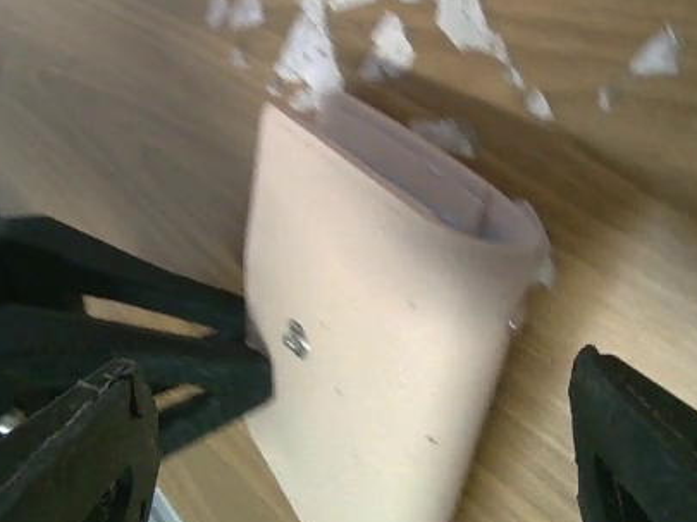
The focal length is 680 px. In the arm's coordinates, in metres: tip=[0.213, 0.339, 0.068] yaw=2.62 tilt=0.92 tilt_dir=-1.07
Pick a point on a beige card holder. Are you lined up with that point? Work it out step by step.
Beige card holder: pixel (394, 264)
Spot straight below the gripper: (571, 324)
Offset right in the picture ~ -0.023 m
Offset up in the picture ~ 0.012 m
Picture right, in the arm's axes = (cos(yaw), sin(yaw)) = (cos(2.62), sin(2.62)) = (-0.867, 0.498)
Picture up, in the arm's axes = (-sin(yaw), cos(yaw)) = (-0.498, -0.867)
Move = offset right * picture right + offset up * picture up = -0.023 * (-0.867, 0.498) + 0.012 * (-0.498, -0.867) = (0.014, -0.022) m
Goal = tip + move = (0.213, 0.339) + (0.014, -0.022) = (0.227, 0.317) m
Distance to move = sqrt(0.014**2 + (-0.022)**2) = 0.026 m
Lined up (within 0.02 m)? 0.026 >= 0.02, so no
